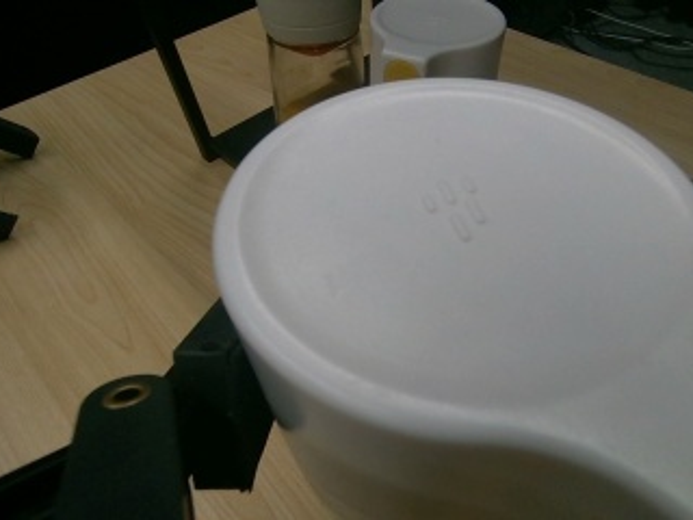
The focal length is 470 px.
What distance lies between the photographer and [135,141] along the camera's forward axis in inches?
16.02

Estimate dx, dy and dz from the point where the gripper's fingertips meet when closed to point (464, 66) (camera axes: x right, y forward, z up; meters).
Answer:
(0.029, 0.076, 0.087)

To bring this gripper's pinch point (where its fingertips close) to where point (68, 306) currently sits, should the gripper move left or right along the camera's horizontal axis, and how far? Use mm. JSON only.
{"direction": "left", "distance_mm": 188}

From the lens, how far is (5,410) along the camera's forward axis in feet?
0.852

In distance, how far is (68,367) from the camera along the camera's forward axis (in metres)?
0.273

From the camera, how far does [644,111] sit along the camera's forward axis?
38.4cm

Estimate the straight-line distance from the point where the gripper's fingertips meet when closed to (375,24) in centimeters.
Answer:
14.0

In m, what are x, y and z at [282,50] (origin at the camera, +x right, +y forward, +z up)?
(-0.034, 0.262, 0.115)

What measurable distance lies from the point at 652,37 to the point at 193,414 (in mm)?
2149

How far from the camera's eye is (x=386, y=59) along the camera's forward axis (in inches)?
7.24

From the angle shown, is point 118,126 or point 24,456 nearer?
point 24,456

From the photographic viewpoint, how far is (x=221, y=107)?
0.432m

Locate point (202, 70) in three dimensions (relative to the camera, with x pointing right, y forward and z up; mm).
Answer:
(-141, 478, 187)

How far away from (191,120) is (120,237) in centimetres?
9.8

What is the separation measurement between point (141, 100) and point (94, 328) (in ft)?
0.813

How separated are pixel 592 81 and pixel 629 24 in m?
1.737

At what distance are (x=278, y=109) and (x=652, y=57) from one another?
1847 millimetres

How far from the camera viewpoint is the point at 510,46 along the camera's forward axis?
0.470m

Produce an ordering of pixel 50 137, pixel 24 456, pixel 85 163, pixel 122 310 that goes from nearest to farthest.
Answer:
pixel 24 456 < pixel 122 310 < pixel 85 163 < pixel 50 137

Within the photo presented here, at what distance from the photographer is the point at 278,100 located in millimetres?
291

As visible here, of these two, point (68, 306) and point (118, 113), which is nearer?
point (68, 306)

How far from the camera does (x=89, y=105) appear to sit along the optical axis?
450mm

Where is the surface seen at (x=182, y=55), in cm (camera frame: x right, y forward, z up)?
(-16.7, 50.0, 21.1)

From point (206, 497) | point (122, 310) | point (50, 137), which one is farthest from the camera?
point (50, 137)

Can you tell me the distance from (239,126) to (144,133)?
9.2 cm

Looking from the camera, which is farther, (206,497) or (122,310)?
(122,310)

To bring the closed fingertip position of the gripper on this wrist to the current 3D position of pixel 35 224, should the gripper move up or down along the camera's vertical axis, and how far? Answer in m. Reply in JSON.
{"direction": "up", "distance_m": 0.034}
